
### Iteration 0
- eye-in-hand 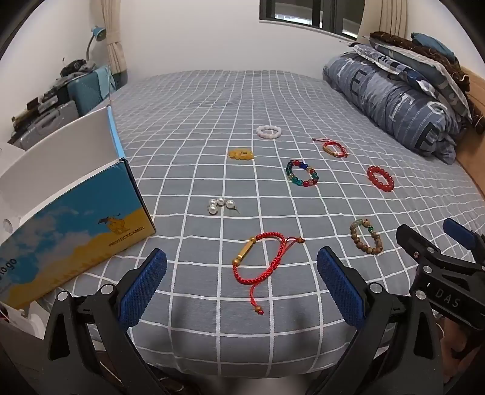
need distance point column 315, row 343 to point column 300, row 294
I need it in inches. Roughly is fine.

2 inches

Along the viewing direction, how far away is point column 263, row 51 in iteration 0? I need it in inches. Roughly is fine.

36 inches


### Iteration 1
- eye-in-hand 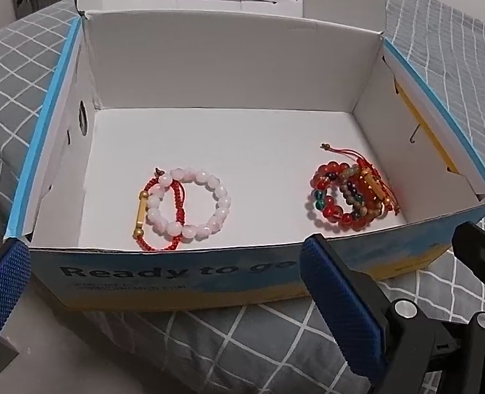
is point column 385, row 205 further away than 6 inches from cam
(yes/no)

yes

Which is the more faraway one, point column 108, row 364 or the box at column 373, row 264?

point column 108, row 364

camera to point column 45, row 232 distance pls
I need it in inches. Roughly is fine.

7 inches

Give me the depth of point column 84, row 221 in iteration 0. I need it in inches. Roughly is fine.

5 inches

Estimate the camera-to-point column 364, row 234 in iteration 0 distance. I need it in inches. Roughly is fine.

9 inches

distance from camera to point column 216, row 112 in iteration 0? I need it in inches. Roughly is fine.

22 inches

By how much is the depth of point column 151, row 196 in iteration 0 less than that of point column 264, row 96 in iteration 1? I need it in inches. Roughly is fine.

4 inches

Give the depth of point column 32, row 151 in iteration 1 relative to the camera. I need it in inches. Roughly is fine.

6 inches

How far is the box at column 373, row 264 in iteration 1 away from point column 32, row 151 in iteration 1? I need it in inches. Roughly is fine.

9 inches

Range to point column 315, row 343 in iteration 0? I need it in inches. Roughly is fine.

5 inches

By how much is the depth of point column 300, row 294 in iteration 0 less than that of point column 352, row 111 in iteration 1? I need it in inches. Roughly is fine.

10 inches

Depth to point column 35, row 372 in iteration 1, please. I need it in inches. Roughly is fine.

23 inches

